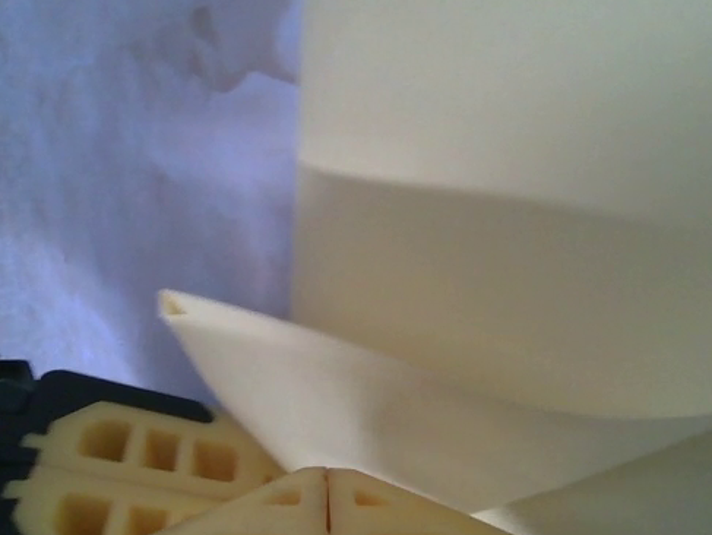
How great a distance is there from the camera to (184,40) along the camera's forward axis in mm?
144

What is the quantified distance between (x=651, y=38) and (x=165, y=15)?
0.122 meters

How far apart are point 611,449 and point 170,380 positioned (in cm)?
13.8

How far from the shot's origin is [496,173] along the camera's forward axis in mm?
87

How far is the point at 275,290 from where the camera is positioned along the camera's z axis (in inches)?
5.20

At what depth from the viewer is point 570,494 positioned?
0.086 metres

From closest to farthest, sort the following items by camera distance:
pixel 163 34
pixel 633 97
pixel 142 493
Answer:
pixel 633 97
pixel 142 493
pixel 163 34

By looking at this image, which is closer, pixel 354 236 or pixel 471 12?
pixel 471 12

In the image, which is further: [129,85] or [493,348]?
[129,85]

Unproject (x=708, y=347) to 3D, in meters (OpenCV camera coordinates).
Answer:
(0.042, 0.010, 0.070)

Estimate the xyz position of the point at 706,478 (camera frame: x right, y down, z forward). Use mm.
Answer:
(43, 26, 72)

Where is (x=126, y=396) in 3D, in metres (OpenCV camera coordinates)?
(-0.053, 0.030, 0.129)

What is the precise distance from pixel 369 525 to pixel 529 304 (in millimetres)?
39

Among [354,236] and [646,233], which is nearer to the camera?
[646,233]

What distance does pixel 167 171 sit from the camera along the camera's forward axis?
0.161 metres

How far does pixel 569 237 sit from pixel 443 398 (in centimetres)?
2.9

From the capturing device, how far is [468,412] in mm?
84

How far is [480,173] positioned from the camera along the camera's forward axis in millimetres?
89

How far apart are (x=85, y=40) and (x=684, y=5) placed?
184 mm

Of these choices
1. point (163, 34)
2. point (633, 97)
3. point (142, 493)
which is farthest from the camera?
point (163, 34)

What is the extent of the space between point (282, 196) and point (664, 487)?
0.087 metres

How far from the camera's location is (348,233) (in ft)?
0.367

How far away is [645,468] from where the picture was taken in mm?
78
